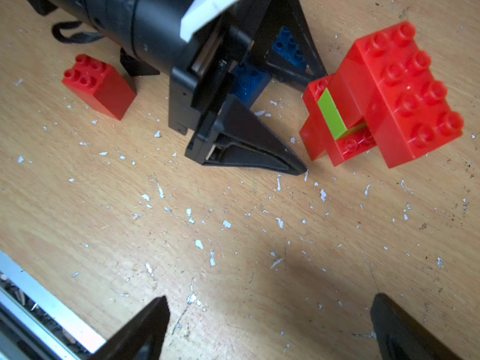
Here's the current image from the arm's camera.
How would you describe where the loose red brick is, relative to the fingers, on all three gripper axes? left: 14.7 cm, then up: 8.0 cm, then forward: 13.7 cm
